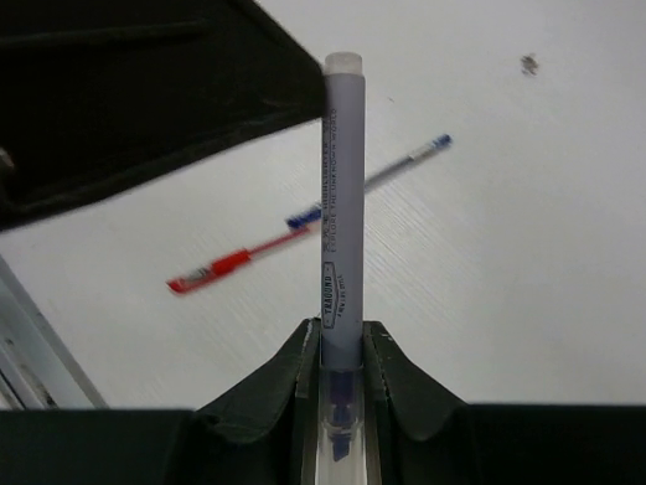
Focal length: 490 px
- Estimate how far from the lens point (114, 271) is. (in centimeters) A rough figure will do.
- approx. 39 centimeters
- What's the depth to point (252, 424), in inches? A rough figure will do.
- approx. 3 inches
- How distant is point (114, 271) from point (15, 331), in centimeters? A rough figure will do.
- approx. 9 centimeters
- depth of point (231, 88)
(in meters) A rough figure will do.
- approx. 0.10 meters
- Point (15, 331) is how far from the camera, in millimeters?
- approx. 376 millimeters
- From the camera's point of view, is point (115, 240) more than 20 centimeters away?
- yep
